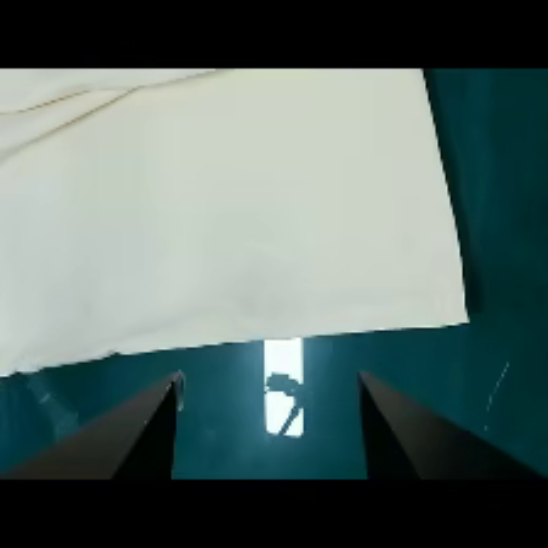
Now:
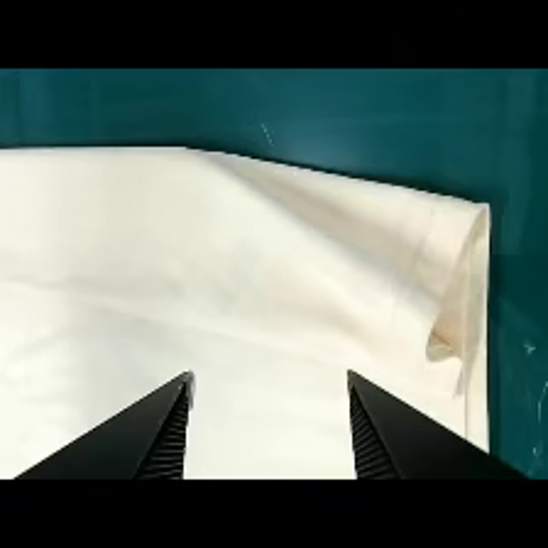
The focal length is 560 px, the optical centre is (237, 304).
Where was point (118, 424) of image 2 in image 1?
on the gripper
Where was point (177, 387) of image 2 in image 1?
on the gripper
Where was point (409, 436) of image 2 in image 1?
on the gripper
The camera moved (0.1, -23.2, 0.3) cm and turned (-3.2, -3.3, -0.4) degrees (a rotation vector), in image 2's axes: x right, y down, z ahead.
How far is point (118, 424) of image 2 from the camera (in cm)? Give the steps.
Same point in image 1: it moves with the camera, so can't triangulate
Estimated depth: about 12.6 cm
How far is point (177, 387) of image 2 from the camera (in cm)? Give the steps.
Same point in image 1: it moves with the camera, so can't triangulate
Estimated depth: about 15.3 cm
